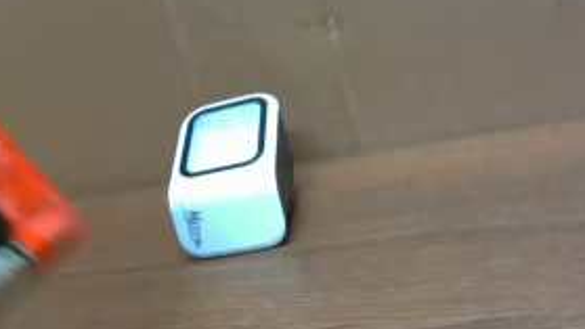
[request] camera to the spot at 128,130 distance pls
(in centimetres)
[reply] It's 71.7 centimetres away.
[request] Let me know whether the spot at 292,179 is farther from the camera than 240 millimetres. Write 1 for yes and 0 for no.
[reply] 1
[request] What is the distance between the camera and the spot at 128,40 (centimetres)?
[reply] 67.0 centimetres.
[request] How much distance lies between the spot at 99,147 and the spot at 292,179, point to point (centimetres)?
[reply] The distance is about 25.1 centimetres.
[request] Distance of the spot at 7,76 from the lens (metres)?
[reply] Roughly 0.730 metres.
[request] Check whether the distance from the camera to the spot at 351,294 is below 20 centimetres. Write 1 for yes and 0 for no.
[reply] 0
